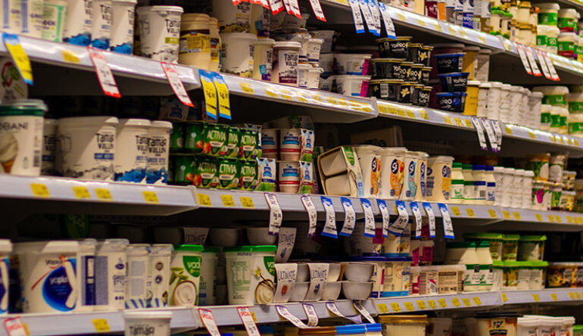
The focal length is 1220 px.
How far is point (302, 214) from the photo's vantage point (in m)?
3.84

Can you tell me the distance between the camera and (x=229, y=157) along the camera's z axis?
3314mm

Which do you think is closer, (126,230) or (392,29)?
(126,230)

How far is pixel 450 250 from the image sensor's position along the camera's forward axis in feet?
14.6

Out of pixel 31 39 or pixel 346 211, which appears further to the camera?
pixel 346 211

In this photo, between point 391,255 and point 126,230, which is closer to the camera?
point 126,230

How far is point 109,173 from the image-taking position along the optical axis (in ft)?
9.62

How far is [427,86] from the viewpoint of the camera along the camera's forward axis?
13.8 ft

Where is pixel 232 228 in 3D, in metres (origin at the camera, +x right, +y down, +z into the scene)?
(-0.17, 0.17, 3.49)

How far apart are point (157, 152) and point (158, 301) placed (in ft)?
1.21

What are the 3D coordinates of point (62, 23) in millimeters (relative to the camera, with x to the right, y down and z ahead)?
(-525, -332, 2846)

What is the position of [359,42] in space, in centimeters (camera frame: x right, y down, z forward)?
(24, -45, 434)

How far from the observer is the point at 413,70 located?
13.5 ft

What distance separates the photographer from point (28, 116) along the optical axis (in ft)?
8.86

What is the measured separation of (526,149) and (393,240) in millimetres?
1516

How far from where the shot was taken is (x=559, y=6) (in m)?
5.39

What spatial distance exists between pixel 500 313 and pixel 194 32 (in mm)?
1913

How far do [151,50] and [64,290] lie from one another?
0.68 meters

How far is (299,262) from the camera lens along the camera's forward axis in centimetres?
359

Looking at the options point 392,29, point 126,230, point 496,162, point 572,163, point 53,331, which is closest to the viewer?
point 53,331

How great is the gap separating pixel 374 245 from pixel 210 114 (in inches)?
36.8

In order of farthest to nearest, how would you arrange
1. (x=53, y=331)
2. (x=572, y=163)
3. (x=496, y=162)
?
(x=572, y=163), (x=496, y=162), (x=53, y=331)

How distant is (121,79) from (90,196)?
0.56 m
